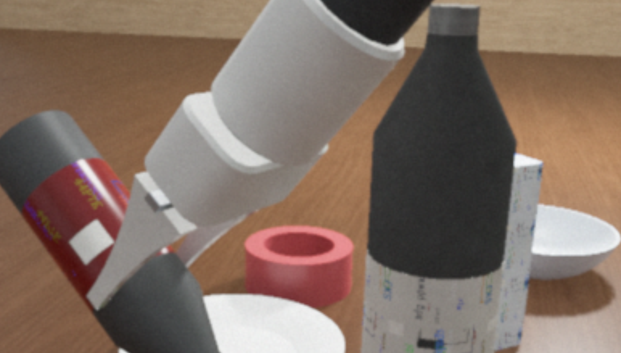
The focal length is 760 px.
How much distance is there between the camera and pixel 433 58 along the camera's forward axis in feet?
1.46

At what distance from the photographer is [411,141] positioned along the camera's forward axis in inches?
17.26

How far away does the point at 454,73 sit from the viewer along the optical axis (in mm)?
440

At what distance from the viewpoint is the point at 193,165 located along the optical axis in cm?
34.9

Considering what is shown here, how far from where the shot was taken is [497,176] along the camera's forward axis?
44.3 cm

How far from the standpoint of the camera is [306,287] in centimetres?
75.6

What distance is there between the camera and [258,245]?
0.80 m

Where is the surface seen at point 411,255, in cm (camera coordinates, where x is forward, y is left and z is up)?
(45.2, -6.0, -4.7)

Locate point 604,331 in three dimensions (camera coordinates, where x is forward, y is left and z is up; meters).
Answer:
(0.732, -0.285, -0.150)

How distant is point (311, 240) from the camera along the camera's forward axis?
0.84 meters

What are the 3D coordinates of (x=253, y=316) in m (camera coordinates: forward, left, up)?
(0.721, 0.054, -0.134)

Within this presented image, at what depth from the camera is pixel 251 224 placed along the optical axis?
1.00 m
